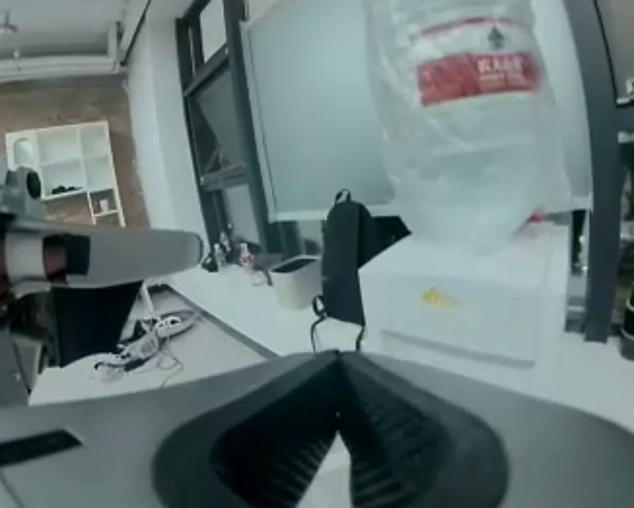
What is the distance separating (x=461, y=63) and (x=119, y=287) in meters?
0.396

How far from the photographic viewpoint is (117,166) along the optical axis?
2.752 meters

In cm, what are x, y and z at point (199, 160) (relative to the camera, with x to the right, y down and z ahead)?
(-99.6, -75.3, 229.6)

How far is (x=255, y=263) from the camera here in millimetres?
2023

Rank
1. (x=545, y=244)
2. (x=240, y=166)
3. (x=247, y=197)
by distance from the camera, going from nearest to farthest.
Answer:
(x=545, y=244), (x=240, y=166), (x=247, y=197)

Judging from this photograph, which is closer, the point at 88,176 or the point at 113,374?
the point at 113,374

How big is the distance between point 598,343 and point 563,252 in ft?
2.275

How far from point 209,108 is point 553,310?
2.411m

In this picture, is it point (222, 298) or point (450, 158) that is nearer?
point (450, 158)

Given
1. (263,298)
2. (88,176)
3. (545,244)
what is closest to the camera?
(545,244)

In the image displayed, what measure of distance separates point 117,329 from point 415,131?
0.381 meters

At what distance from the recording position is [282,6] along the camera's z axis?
121.4 centimetres

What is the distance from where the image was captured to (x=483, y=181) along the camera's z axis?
0.322 m

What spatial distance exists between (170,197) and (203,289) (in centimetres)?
77.8

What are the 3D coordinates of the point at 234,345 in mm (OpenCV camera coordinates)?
(-545, 607, 1919)

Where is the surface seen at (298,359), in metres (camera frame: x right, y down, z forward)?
(-0.007, 0.039, 0.108)

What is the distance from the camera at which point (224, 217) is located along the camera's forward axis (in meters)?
2.442

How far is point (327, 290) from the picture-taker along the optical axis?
4.063 ft

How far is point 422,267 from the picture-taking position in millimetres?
392

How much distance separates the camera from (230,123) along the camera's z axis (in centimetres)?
188.1

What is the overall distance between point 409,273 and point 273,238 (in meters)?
1.488

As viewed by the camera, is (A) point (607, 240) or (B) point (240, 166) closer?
(A) point (607, 240)

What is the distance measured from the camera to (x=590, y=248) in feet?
2.124
